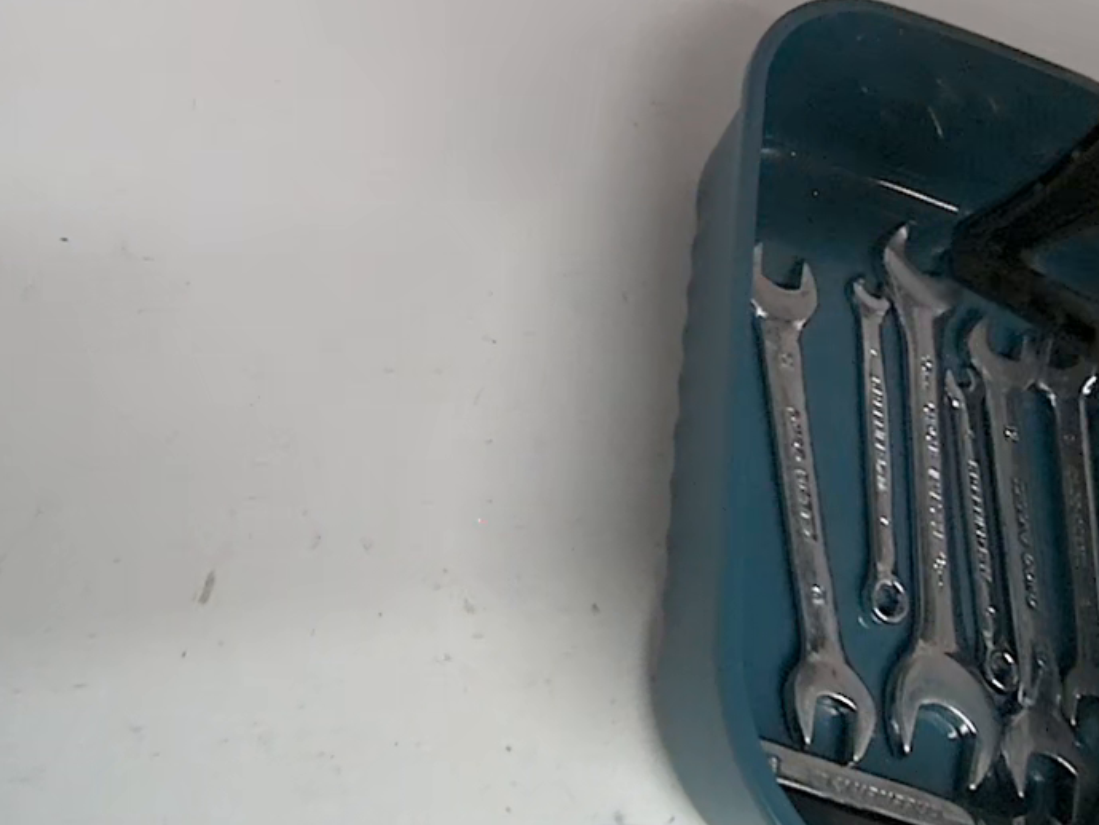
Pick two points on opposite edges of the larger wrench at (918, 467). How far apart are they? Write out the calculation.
True span ≈ 14.9 cm
Opposite edges: (895, 231), (943, 717)
Span in pixels = √((943 − 895)² + (717 − 231)²) = 488 px
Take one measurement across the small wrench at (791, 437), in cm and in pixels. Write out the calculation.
True span ≈ 12.5 cm
Opposite edges: (769, 275), (829, 703)
Span in pixels = √((829 − 769)² + (703 − 275)²) = 432 px
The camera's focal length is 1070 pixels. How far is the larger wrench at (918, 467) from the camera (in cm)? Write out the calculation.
Depth = focal length × true span / span in pixels = 1070 × 14.9 / 488 = 32.7 cm
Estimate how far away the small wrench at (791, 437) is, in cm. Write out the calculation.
Depth = focal length × true span / span in pixels = 1070 × 12.5 / 432 = 31.0 cm
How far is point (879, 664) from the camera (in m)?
0.31
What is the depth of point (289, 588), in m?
0.28
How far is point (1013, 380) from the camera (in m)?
0.36
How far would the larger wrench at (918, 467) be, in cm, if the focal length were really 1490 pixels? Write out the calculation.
Depth = focal length × true span / span in pixels = 1490 × 14.9 / 488 = 45.5 cm
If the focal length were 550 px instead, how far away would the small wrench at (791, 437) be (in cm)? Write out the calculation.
Depth = focal length × true span / span in pixels = 550 × 12.5 / 432 = 15.9 cm
